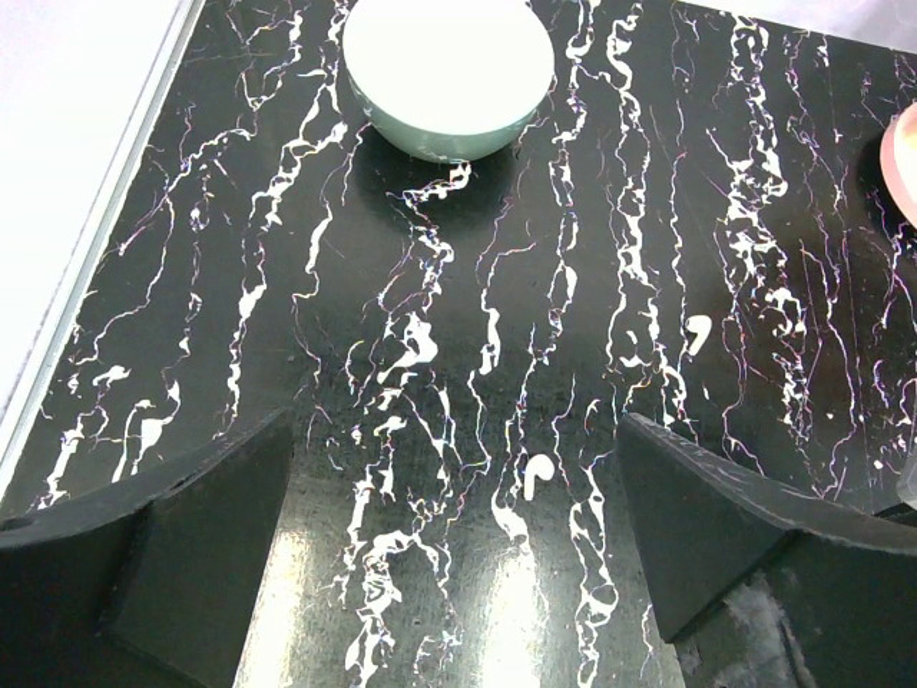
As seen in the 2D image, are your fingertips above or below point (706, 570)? above
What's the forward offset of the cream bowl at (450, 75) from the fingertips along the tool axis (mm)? 379
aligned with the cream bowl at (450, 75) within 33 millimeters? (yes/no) no
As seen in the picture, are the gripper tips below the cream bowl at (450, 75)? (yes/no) yes
